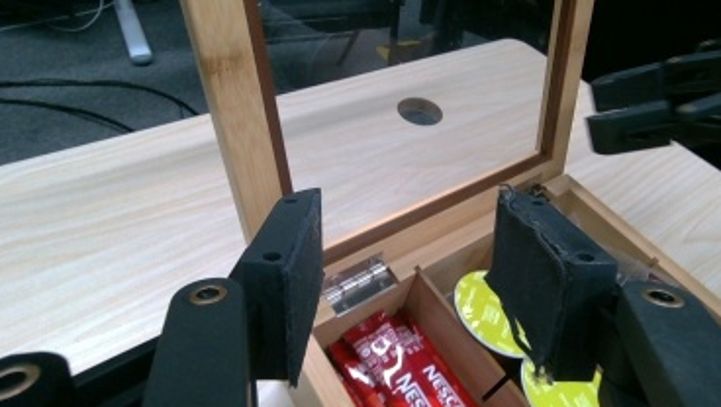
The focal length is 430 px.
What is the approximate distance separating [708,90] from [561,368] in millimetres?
257

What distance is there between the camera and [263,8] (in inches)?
5.96

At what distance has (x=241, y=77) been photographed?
0.153 meters

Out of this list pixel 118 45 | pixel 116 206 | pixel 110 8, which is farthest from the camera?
pixel 110 8

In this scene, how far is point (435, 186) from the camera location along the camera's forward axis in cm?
24.1

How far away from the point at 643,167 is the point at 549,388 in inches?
13.49

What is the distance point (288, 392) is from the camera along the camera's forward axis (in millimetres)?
250

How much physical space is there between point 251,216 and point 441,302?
0.353ft

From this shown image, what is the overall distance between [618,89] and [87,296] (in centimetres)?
36.9

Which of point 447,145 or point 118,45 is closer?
point 447,145

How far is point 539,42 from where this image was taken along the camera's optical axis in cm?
25.3

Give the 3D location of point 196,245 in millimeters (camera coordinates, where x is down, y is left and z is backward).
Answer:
(31, 119, -313)

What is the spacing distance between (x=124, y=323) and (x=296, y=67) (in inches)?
8.09

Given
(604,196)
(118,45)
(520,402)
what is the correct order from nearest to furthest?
(520,402)
(604,196)
(118,45)

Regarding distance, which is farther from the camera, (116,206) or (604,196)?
(604,196)

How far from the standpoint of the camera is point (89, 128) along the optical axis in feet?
4.144

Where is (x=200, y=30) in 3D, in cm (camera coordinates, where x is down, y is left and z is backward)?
(-5.7, 5.2, -14.1)

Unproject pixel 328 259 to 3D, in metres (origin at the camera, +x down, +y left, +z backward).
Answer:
(0.028, 0.016, -0.212)

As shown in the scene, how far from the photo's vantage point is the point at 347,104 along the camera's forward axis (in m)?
0.189

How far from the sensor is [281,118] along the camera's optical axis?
171 millimetres

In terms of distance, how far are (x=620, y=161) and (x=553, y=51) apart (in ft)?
0.815

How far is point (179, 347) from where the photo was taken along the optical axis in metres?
0.058

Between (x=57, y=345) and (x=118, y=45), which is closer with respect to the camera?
(x=57, y=345)
